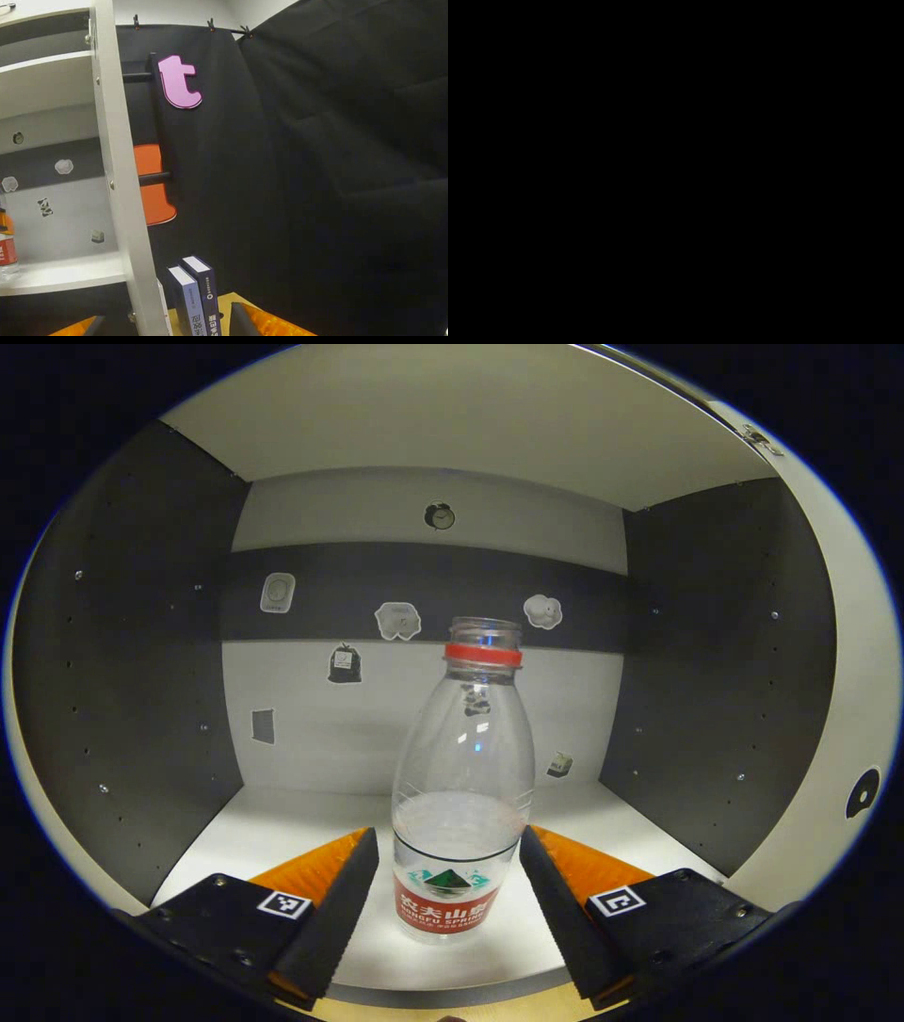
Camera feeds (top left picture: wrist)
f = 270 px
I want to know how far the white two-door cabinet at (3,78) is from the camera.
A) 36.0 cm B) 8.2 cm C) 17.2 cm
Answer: A
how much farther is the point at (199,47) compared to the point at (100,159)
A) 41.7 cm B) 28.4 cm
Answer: A
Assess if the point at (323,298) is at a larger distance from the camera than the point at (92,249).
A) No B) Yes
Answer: B
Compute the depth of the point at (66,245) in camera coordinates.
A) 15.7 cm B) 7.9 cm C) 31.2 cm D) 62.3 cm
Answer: D
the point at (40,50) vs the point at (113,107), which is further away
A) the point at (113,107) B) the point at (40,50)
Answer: B
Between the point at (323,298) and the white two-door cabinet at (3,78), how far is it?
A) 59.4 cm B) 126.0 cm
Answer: B
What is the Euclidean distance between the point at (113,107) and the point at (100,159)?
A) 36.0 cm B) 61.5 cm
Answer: B
